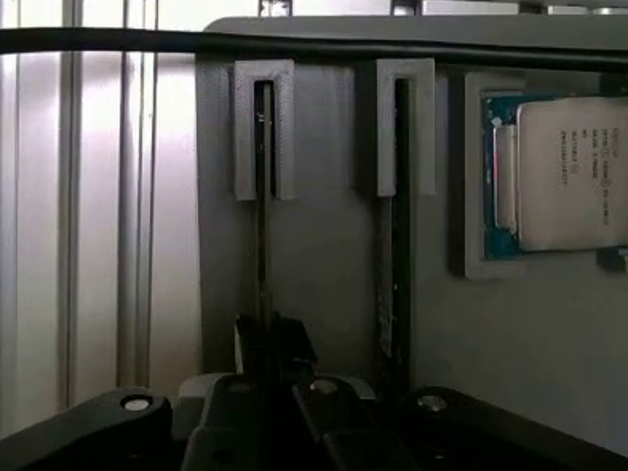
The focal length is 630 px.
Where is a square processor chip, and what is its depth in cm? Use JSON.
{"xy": [576, 168], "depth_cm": 17.0}
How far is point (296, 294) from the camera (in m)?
0.18
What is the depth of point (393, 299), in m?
0.17
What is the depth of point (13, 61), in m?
0.18
